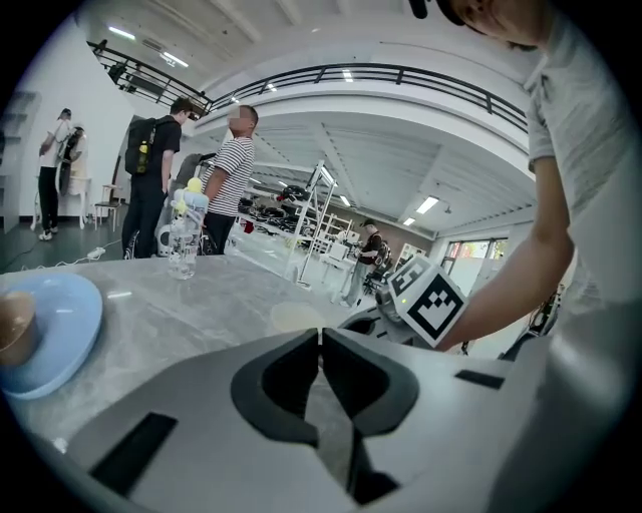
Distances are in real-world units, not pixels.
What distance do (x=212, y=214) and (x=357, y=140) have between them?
255.8cm

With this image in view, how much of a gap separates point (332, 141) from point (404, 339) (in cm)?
328.9

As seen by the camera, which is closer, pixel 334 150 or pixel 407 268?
pixel 407 268

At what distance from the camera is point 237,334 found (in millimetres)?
240

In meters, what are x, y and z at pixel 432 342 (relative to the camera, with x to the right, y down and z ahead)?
(0.117, 0.091, 0.123)

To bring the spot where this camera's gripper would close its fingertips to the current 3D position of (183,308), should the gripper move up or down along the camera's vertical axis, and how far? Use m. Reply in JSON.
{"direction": "down", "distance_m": 0.053}

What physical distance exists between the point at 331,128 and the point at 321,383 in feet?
9.967

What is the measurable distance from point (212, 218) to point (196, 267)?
0.738 metres

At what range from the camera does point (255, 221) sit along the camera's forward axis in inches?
79.54

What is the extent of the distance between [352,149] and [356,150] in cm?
8.0

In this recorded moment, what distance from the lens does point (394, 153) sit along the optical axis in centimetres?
215.1

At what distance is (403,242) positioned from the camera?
4.139m

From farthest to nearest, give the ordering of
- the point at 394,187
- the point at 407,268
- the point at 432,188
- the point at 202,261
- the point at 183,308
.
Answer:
the point at 394,187, the point at 432,188, the point at 202,261, the point at 183,308, the point at 407,268

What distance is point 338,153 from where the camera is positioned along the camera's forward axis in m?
2.893

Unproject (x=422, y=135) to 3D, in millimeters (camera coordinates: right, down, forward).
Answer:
(1186, -1385, 1274)

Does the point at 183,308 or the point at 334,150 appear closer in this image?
the point at 183,308

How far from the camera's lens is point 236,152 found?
33.02 inches

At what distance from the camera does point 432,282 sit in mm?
128

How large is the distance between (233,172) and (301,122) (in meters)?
1.805

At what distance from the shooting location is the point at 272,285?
18.50 inches

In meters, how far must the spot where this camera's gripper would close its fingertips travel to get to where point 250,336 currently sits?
0.222

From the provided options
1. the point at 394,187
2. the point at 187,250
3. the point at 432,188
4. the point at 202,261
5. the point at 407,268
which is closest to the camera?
the point at 407,268

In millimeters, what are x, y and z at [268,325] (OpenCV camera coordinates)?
(-112, 151, 297)

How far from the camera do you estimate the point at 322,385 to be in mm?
202

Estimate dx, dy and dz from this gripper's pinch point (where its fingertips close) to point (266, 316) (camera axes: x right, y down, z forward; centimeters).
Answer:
(-13.2, 8.8, 21.1)

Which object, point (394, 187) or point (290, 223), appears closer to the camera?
point (290, 223)

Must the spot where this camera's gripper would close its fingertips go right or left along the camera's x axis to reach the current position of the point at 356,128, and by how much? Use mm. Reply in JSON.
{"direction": "right", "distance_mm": 553}
